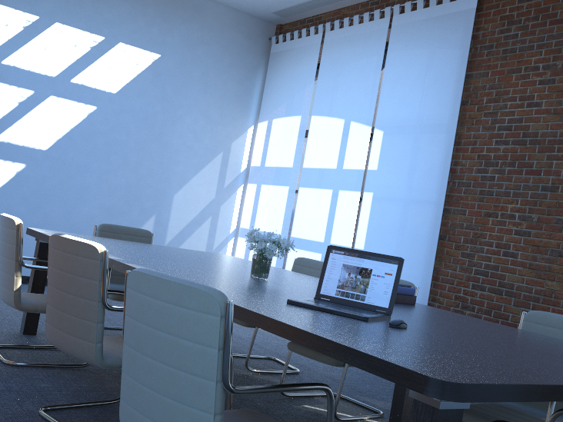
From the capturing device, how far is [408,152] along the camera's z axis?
6923 millimetres

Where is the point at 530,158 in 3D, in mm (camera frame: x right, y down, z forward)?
(2139, -450, 5750)

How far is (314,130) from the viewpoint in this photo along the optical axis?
330 inches

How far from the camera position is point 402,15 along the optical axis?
7.35 m

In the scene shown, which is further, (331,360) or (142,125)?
(142,125)

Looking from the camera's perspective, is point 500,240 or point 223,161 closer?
point 500,240

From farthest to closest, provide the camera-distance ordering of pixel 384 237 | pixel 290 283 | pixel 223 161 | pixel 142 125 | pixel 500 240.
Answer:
1. pixel 223 161
2. pixel 142 125
3. pixel 384 237
4. pixel 500 240
5. pixel 290 283

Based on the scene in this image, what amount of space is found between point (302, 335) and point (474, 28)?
203 inches

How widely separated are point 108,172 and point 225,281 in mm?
5443

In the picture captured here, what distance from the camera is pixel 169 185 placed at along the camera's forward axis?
9048 mm

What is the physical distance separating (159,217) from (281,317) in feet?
22.1

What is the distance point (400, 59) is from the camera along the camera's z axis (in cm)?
727

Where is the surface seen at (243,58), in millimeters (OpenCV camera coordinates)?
(-524, -2112, 9504)

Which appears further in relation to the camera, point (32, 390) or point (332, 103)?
point (332, 103)

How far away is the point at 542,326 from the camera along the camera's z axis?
145 inches

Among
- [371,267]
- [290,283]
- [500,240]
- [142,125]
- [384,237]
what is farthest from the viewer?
[142,125]

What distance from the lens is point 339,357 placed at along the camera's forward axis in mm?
2058

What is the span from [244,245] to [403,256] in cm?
311

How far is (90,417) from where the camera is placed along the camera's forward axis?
11.8 feet

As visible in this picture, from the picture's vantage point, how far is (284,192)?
8731mm

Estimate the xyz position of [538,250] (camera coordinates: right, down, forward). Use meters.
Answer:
(2.13, 0.33, 5.54)

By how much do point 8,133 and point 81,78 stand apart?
1.06 m

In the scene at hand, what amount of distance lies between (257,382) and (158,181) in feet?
14.8
